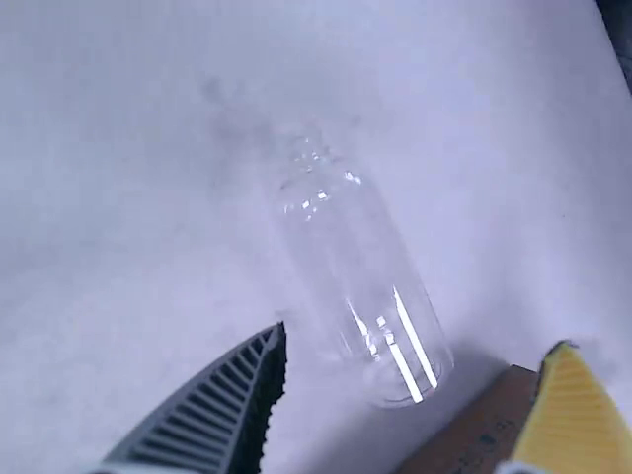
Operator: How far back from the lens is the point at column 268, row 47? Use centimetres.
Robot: 17.2 cm
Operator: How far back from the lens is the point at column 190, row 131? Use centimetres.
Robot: 16.4 cm
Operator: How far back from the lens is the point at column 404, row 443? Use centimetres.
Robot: 21.0 cm
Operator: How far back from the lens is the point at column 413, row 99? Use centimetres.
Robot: 20.0 cm
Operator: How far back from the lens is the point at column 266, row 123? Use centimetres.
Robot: 17.4 cm
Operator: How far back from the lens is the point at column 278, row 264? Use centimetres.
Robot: 18.1 cm
